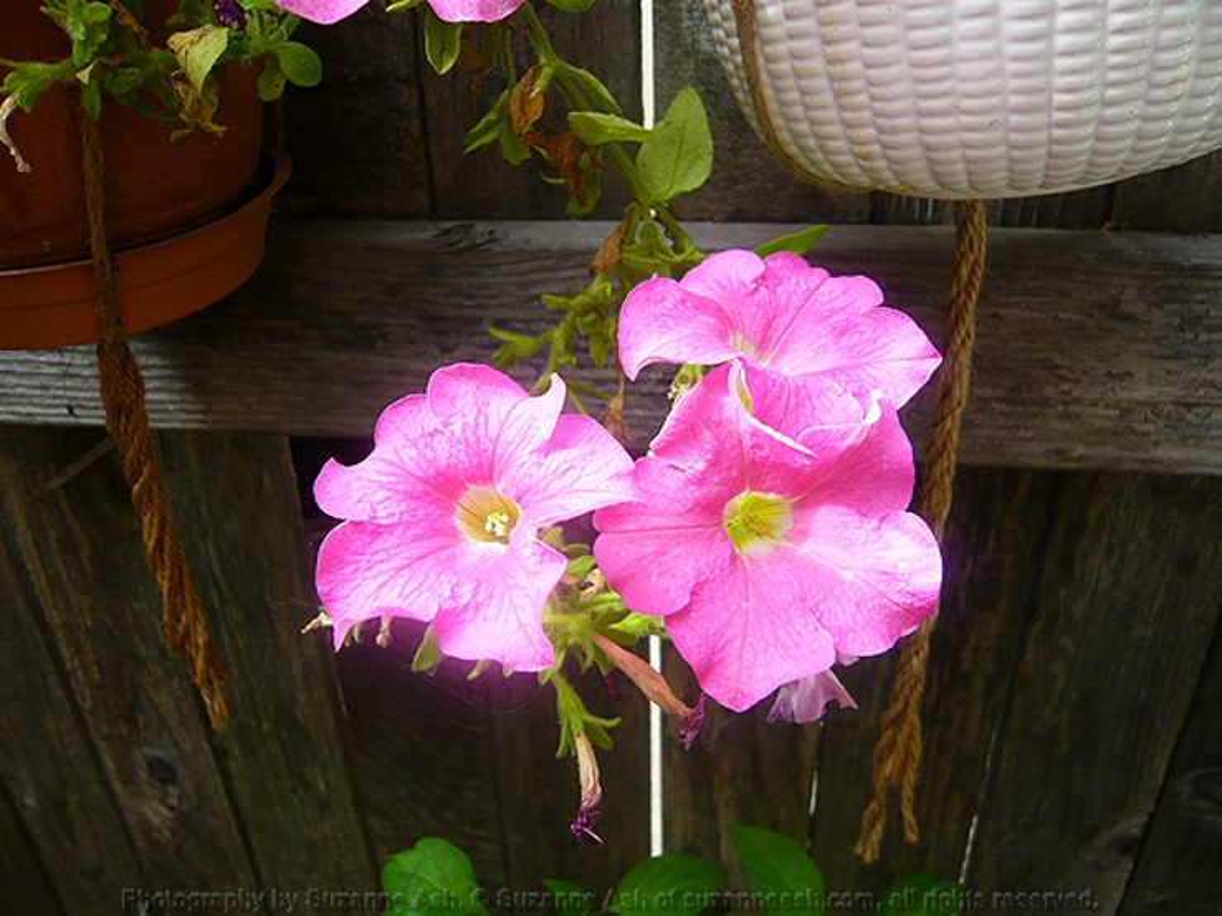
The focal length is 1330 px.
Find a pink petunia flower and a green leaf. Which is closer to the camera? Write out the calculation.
Pink petunia flower: at (773, 536), depth ≈ 30.3 cm
Green leaf: at (677, 149), depth ≈ 36.8 cm
Comparison: 30.3 < 36.8
Closer: pink petunia flower
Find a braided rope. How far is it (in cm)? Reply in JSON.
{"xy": [933, 513], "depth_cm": 39.5}
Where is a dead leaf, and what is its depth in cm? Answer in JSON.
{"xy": [526, 101], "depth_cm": 34.3}
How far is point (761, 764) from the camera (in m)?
0.592
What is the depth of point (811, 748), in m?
0.582
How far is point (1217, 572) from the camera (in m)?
0.510
